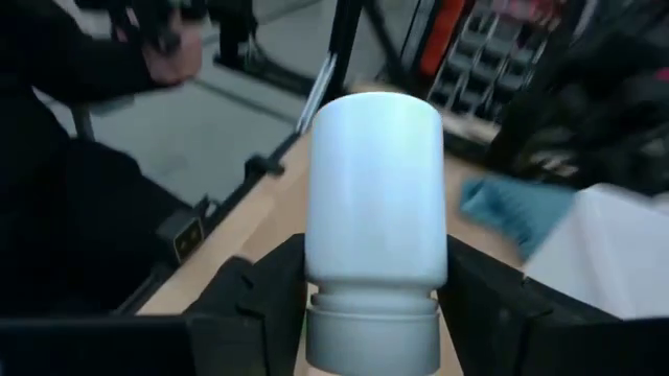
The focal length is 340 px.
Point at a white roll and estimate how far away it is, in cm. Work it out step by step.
Location: (375, 188)
Endpoints: (305, 233), (445, 233)
Size in the image = 445 - 305 = 140 px
Physical size ≈ 3.8 cm
Depth = focal length · physical size / size in the image = 340 · 3.8 / 140 = 9.2 cm
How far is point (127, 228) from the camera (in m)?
0.435
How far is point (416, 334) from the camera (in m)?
0.082
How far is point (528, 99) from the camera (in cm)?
53.0
